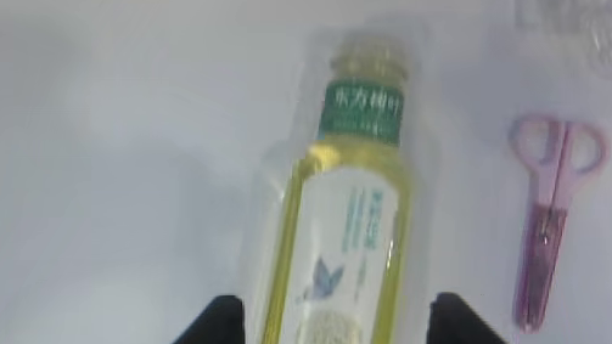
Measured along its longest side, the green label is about 4 cm.
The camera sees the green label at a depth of 28 cm.
